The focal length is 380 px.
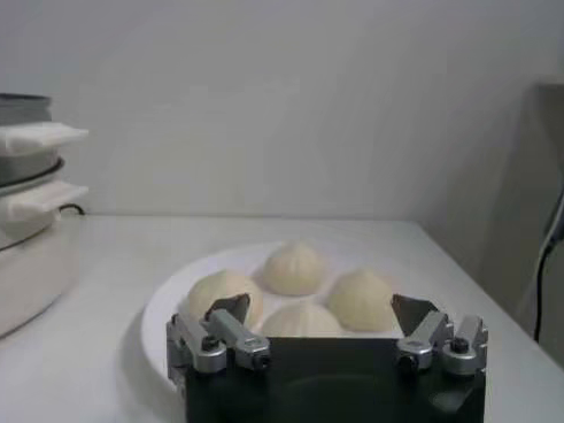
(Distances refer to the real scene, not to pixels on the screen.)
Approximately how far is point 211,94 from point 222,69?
0.142 ft

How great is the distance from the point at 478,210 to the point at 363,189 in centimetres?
21.5

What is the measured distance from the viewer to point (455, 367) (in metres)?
0.14

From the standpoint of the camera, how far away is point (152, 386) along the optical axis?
1.071 ft

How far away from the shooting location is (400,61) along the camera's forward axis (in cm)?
58.6

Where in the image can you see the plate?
[163,316]

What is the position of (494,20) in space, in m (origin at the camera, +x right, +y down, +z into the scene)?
(0.328, -0.295, 0.558)

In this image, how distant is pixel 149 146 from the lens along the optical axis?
0.65 meters

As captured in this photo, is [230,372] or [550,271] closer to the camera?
[230,372]

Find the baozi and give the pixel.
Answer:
[296, 268]

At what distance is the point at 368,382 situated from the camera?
0.14 m

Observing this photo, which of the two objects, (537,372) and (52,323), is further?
(52,323)

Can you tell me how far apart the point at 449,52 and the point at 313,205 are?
0.33m

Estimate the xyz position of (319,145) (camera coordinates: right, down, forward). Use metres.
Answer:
(0.065, -0.112, 0.636)

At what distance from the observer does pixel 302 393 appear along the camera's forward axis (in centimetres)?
13.2

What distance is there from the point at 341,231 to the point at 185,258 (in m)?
0.26

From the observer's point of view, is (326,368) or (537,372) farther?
(537,372)

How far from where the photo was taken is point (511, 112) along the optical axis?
601 millimetres

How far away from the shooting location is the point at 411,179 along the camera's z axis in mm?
647
